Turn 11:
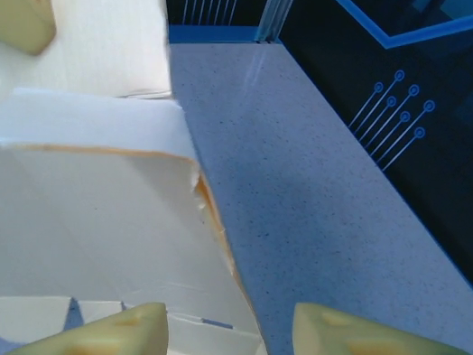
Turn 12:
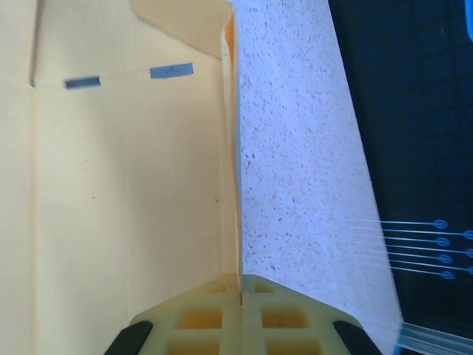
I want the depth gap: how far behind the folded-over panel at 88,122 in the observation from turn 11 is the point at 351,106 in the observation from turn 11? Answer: around 0.608 meters
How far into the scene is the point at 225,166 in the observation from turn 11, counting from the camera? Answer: around 0.527 meters
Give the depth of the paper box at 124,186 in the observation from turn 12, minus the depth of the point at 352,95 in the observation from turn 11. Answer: -0.506 meters
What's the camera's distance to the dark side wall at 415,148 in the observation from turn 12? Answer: around 0.444 meters
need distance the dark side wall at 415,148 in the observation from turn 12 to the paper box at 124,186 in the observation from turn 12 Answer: around 0.438 meters
